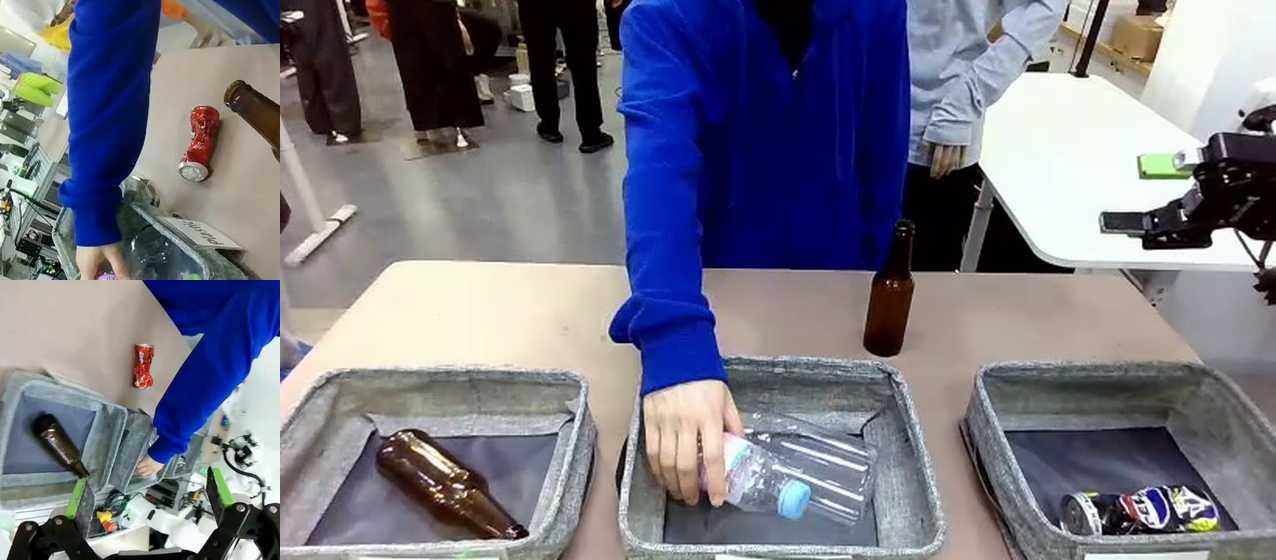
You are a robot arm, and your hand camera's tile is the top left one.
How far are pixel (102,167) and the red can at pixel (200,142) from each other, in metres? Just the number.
0.187
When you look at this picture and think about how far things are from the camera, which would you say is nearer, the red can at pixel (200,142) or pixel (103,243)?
pixel (103,243)
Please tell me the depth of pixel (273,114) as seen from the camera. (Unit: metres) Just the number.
0.339
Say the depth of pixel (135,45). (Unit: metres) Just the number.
0.526
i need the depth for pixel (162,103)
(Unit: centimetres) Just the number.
94.9
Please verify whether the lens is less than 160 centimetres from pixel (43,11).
no
